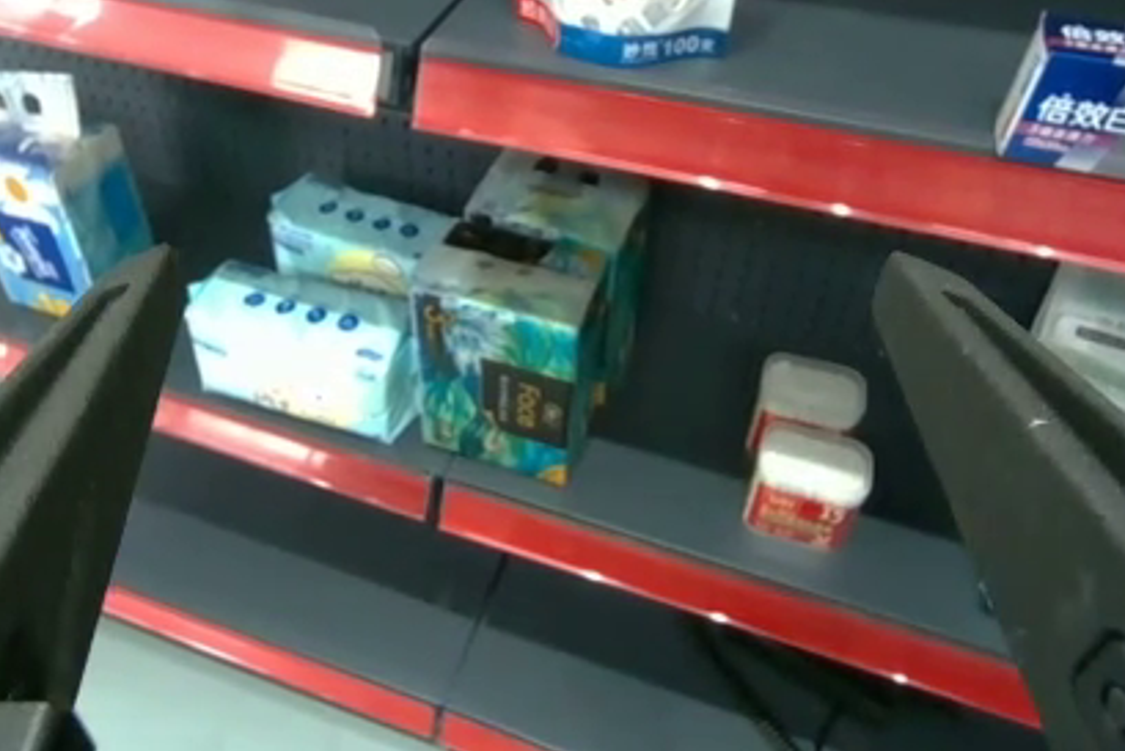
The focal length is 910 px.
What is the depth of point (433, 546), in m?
1.104
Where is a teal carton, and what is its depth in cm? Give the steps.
Pixel: (298, 336)
Edge pixels: (286, 413), (320, 282)
Apparent span = √((320 - 286)² + (413 - 282)²) = 135 px
Real span ≈ 11.7 cm
Depth = focal length · real span / apparent span = 910 · 11.7 / 135 = 78.9 cm
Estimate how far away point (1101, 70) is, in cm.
38.4
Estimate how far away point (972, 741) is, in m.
0.946
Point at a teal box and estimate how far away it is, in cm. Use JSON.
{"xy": [507, 331], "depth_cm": 65.8}
